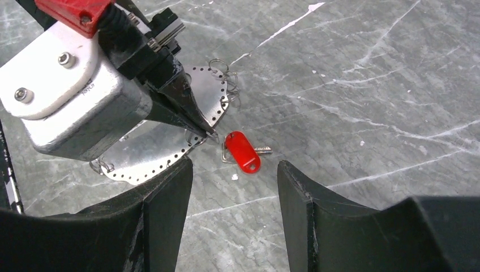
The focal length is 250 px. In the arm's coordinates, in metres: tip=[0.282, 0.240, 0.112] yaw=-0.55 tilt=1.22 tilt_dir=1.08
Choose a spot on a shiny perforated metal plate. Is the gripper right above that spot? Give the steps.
Shiny perforated metal plate: pixel (154, 145)
Spot straight below the gripper: (256, 188)
Gap right in the image ≈ -0.115 m
Gap up in the image ≈ 0.049 m
Image right, in the arm's axes = (cos(yaw), sin(yaw)) = (cos(-0.55), sin(-0.55)) = (0.853, -0.523)
Image up, in the arm's axes = (-sin(yaw), cos(yaw)) = (0.523, 0.853)
Move = gap right · image right + gap up · image up = -0.115 · (0.853, -0.523) + 0.049 · (0.523, 0.853) = (-0.072, 0.102) m
Target = tip + move = (0.282, 0.240) + (-0.072, 0.102) = (0.210, 0.342) m
Distance to move = √((-0.072)² + 0.102²) = 0.125 m
Lined up (within 0.02 m)? 0.125 ≥ 0.02, so no
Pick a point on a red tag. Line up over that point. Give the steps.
Red tag: pixel (239, 147)
Spot straight below the gripper: (256, 188)
Gap right in the image ≈ -0.016 m
Gap up in the image ≈ 0.042 m
Image right, in the arm's axes = (cos(yaw), sin(yaw)) = (cos(-0.55), sin(-0.55)) = (0.853, -0.523)
Image up, in the arm's axes = (-sin(yaw), cos(yaw)) = (0.523, 0.853)
Move = gap right · image right + gap up · image up = -0.016 · (0.853, -0.523) + 0.042 · (0.523, 0.853) = (0.008, 0.044) m
Target = tip + move = (0.282, 0.240) + (0.008, 0.044) = (0.290, 0.284) m
Distance to move = √(0.008² + 0.044²) = 0.045 m
Lined up already (within 0.02 m)? 0.045 ≥ 0.02, so no
